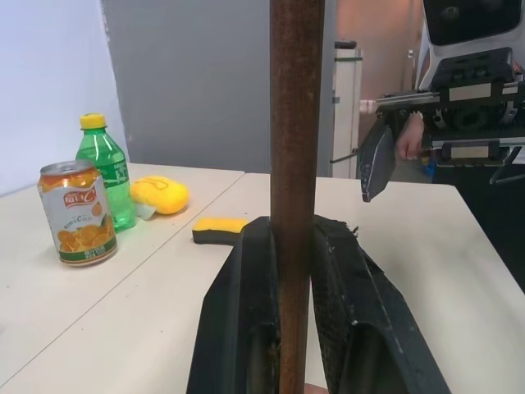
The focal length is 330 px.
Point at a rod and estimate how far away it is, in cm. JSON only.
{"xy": [296, 20], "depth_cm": 7.2}
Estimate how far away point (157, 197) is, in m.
0.467
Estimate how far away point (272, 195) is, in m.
0.087
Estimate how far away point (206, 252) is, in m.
0.395
